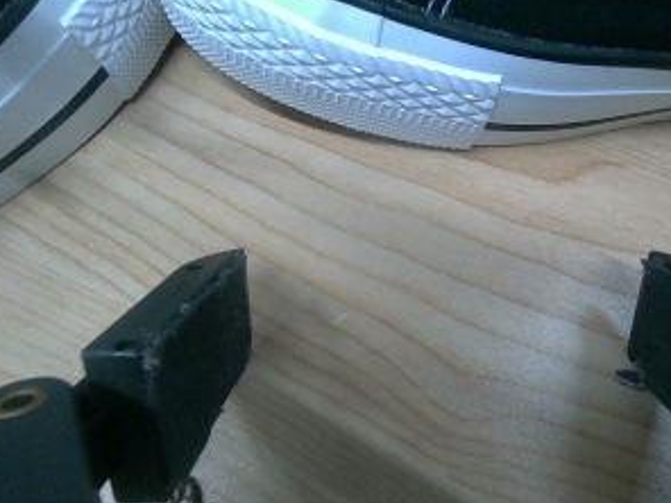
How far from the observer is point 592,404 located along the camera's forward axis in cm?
9.2

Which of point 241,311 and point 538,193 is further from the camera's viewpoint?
point 538,193

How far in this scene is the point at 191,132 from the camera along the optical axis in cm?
13.7

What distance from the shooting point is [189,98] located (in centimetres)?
14.3

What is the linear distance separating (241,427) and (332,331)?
1.01 inches

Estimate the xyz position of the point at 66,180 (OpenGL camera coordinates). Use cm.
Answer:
(-6.7, 1.8, -13.3)

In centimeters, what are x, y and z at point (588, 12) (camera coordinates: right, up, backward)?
(4.8, 4.6, -8.9)

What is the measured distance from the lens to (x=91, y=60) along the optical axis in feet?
0.409

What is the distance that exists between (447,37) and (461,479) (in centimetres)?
8.5

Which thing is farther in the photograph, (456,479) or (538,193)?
(538,193)

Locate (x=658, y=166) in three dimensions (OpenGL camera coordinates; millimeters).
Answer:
(82, 22, -116)

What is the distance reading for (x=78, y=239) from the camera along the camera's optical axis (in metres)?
0.124

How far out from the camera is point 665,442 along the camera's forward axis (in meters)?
0.087

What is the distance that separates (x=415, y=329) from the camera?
0.104 metres

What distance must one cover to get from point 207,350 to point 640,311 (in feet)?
0.239

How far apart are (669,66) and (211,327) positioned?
102 millimetres

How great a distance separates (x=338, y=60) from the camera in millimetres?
102

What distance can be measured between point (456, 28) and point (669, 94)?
0.169 feet

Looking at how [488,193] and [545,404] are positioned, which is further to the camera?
[488,193]

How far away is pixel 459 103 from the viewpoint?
104 mm

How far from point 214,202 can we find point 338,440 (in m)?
0.064
